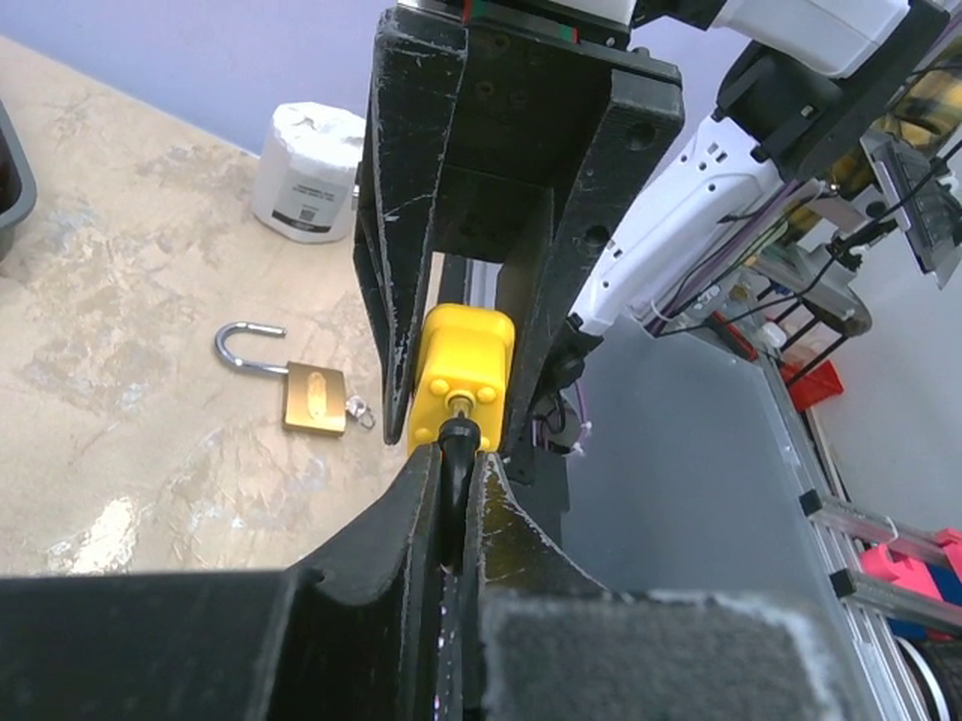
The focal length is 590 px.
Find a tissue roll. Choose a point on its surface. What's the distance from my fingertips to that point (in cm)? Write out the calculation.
Where the fingertips would meet: pixel (458, 462), depth ≈ 14.8 cm
Tissue roll: pixel (308, 170), depth ≈ 56.7 cm
Forward = object depth − fingertip depth = 56.7 − 14.8 = 41.9 cm
Right of the fingertips ≈ -16.8 cm
Down from the fingertips ≈ -21.4 cm
Straight-line distance = √(forward² + right² + down²) = √(41.9² + (-16.8)² + (-21.4)²) = 50.0 cm
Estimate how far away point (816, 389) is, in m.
2.677
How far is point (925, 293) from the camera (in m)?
2.427
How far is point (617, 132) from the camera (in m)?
0.151
